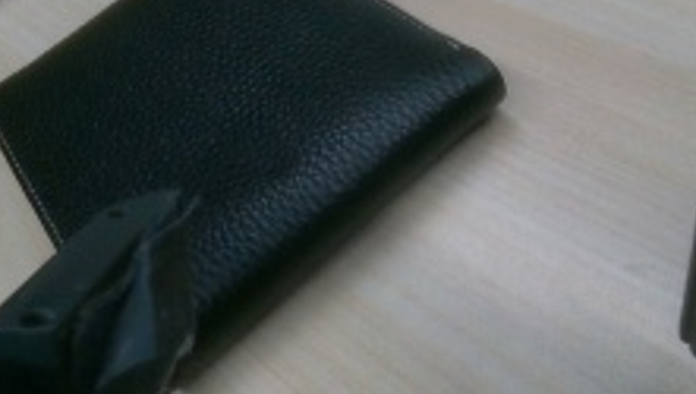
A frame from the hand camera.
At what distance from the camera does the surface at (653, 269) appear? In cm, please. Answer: Around 13.1 cm.
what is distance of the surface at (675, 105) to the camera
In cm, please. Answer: About 14.6 cm from the camera.
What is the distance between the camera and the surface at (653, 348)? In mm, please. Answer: It's about 124 mm away.
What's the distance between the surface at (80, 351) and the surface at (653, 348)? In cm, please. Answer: Roughly 10.1 cm in a straight line.
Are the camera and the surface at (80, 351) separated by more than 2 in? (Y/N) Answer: Y
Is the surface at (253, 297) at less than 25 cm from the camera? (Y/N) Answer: Y
